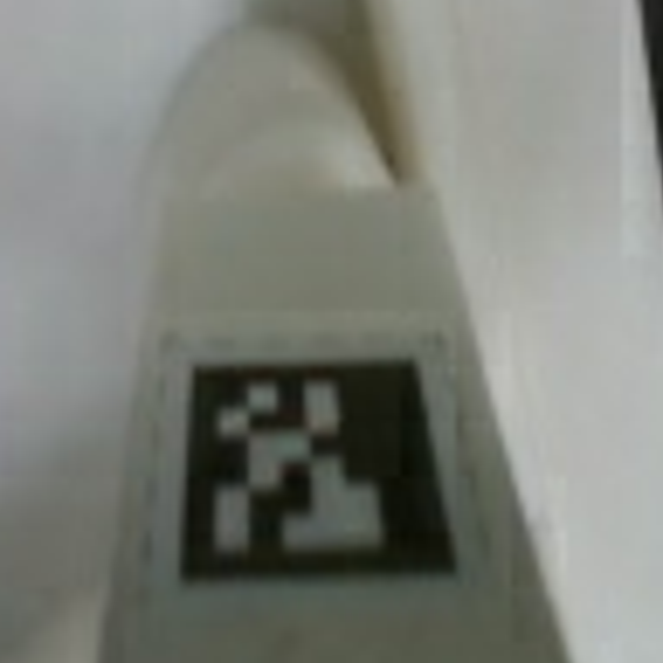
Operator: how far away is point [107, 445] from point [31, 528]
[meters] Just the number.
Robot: 0.013
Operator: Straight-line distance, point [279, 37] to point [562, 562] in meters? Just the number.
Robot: 0.054
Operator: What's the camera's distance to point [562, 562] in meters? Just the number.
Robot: 0.146
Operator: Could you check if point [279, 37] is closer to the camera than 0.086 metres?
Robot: no
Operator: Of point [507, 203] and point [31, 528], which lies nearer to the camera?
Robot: point [507, 203]
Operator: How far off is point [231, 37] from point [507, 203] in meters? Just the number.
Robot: 0.040
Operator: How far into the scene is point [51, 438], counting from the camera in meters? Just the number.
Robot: 0.155
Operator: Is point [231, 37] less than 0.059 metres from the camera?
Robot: no
